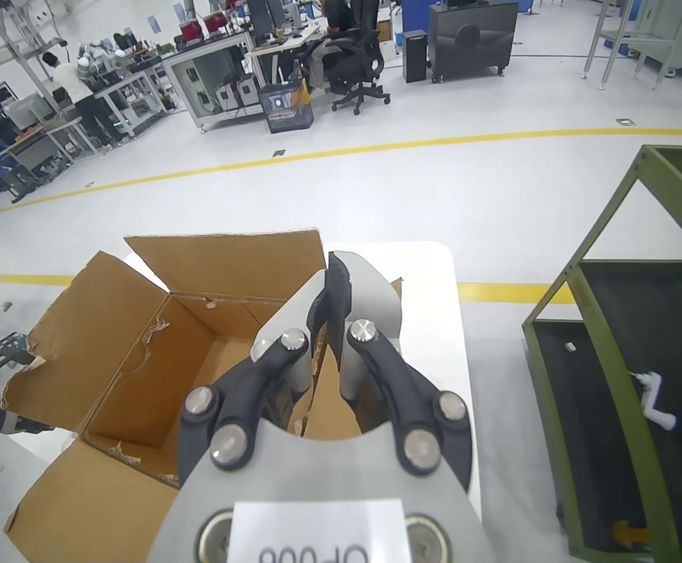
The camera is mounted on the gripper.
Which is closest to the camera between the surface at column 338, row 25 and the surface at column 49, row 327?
the surface at column 49, row 327
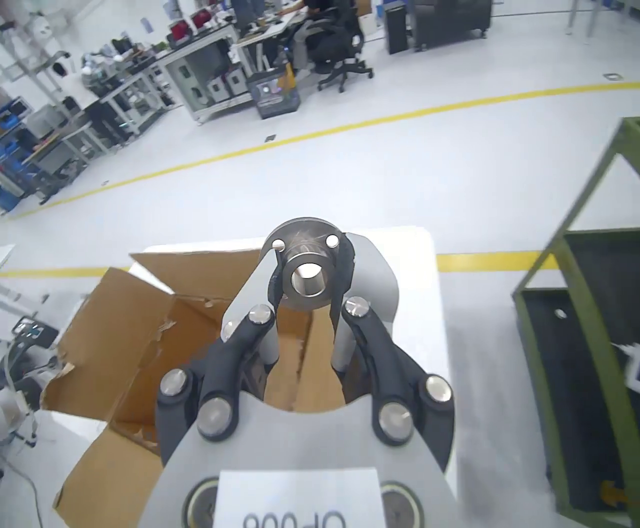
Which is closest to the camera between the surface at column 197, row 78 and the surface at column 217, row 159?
the surface at column 217, row 159
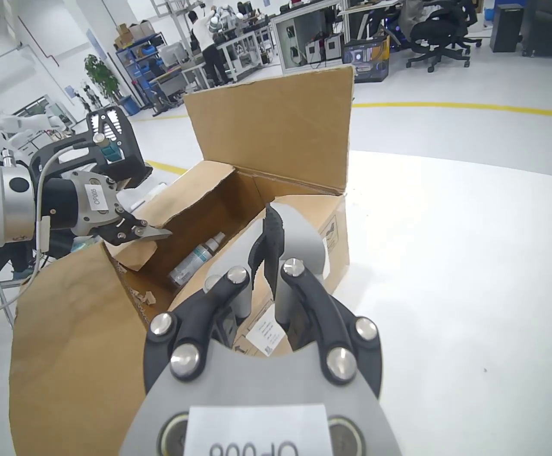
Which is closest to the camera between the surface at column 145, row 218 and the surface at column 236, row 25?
the surface at column 145, row 218
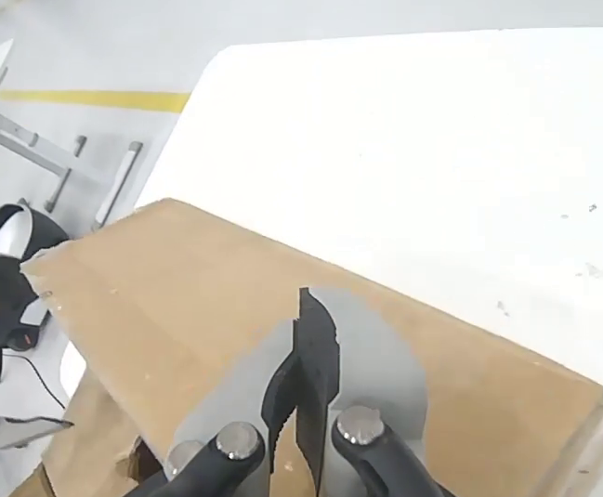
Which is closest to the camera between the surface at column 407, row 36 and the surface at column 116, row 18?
the surface at column 407, row 36
